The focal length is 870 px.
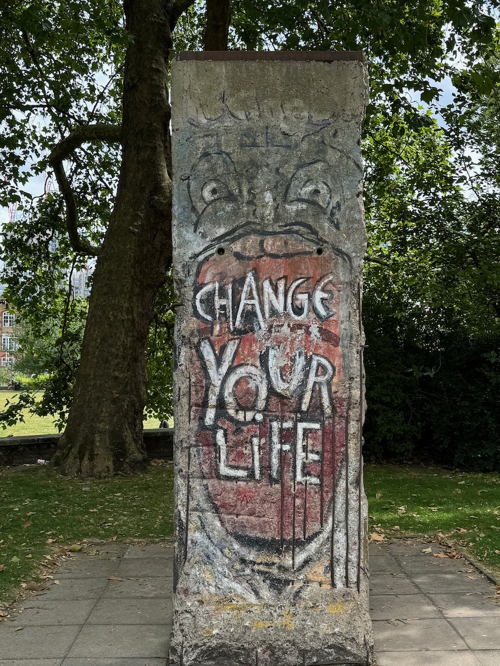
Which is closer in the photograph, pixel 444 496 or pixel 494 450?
pixel 444 496

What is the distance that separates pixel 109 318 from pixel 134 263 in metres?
0.91

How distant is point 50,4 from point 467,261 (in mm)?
7261

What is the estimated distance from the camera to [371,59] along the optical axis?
13.4 meters

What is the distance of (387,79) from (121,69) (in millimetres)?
4903

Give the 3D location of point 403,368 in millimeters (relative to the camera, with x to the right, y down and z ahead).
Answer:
(2684, 622, 15142)

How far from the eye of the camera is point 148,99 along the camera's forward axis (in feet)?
43.6

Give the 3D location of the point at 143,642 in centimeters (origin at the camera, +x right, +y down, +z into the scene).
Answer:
(-73, 214, 594)

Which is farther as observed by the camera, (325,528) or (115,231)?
(115,231)

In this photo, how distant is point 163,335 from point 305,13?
6783mm

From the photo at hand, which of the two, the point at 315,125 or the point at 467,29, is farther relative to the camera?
the point at 467,29

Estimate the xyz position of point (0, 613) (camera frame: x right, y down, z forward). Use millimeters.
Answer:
(-1905, 2143, 6627)

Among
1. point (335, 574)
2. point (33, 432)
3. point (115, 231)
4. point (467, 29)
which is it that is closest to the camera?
point (335, 574)

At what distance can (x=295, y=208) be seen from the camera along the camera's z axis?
212 inches

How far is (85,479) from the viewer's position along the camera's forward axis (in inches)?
497

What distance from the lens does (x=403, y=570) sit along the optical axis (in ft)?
26.1

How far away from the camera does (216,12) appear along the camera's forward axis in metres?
11.9

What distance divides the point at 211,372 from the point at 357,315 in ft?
3.19

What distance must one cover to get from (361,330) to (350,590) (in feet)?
5.31

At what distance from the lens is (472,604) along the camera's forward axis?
22.4 feet

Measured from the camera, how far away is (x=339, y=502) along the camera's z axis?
534cm

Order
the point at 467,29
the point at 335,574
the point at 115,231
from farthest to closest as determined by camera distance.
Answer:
the point at 115,231
the point at 467,29
the point at 335,574

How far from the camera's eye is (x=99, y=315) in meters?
13.2
